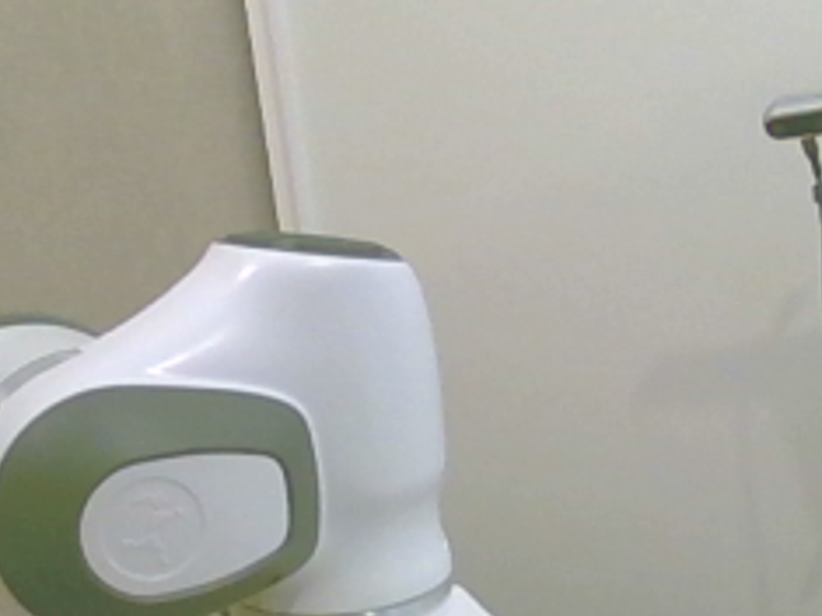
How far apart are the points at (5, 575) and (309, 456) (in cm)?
10.6
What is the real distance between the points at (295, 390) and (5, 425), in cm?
9.6
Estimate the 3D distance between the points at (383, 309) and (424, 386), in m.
0.034
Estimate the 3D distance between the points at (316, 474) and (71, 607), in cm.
9.2
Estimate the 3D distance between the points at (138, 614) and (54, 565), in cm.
3.2
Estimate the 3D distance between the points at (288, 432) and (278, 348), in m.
0.031
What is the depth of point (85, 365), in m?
0.448
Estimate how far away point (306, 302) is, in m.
0.463
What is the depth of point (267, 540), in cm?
45.4
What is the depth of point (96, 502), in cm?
42.4
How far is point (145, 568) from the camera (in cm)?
43.7
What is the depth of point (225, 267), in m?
0.469
